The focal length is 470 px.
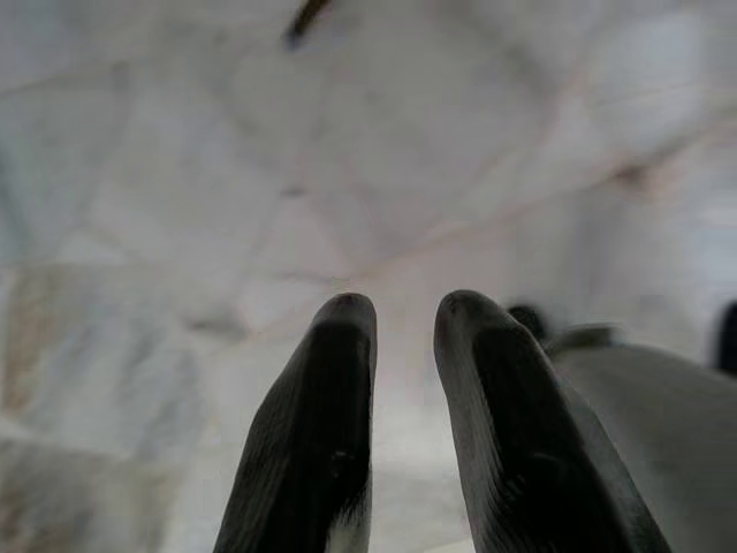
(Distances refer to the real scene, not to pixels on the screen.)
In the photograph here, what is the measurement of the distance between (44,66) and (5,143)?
168 millimetres

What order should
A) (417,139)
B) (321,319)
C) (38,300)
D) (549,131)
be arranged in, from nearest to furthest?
1. (321,319)
2. (549,131)
3. (417,139)
4. (38,300)

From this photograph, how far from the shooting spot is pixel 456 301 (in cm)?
9.3

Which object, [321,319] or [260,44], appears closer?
[321,319]

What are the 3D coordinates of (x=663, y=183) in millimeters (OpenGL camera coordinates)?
(380, 118, -599)

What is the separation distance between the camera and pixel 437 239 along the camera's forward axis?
69.5cm

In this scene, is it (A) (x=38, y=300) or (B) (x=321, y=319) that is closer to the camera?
(B) (x=321, y=319)

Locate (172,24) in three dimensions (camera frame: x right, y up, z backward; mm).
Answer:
(-355, 445, -825)

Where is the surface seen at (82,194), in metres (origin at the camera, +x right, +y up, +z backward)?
(-0.533, 0.148, -0.852)

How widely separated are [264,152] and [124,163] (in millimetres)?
264

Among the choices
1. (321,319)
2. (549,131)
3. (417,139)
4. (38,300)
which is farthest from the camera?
(38,300)

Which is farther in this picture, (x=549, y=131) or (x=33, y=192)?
(x=33, y=192)

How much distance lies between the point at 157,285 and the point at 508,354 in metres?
0.856

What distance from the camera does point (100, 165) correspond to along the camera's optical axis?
0.845 metres

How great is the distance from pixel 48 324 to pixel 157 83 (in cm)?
49.2

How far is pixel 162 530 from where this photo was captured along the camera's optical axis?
82.6 centimetres

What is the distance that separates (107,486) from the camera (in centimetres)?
84.7

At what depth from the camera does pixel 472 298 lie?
0.092 meters

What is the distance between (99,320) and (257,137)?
44.2 centimetres

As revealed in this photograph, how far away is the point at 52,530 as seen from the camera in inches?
34.35

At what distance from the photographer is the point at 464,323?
81 mm

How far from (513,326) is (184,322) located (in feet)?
2.687

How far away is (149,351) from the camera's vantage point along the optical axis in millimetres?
826
